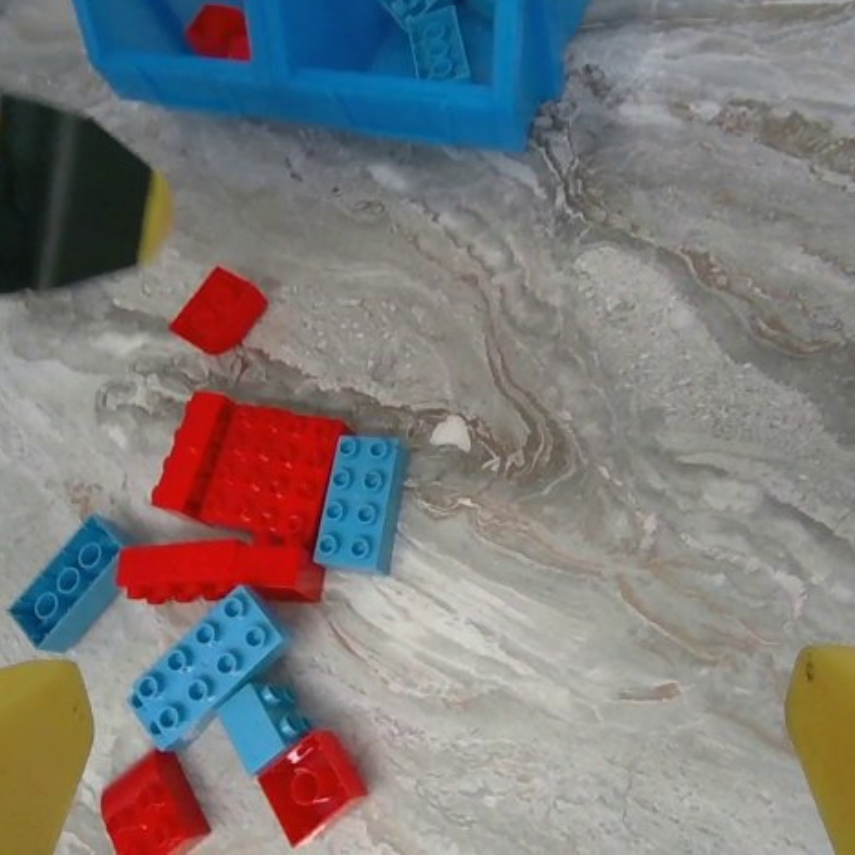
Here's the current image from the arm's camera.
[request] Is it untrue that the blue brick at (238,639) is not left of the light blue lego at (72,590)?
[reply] No
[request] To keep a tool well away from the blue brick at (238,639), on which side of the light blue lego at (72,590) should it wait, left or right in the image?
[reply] Left
